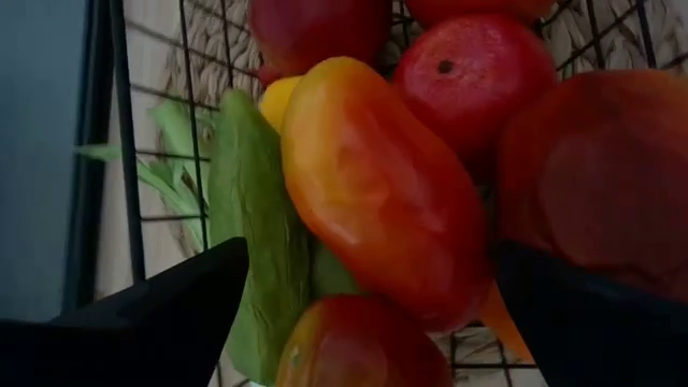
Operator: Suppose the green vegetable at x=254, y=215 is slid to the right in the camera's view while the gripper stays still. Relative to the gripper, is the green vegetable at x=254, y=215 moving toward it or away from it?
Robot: Toward it.
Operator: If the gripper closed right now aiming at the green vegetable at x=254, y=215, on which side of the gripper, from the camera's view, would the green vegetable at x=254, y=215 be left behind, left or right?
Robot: Left.
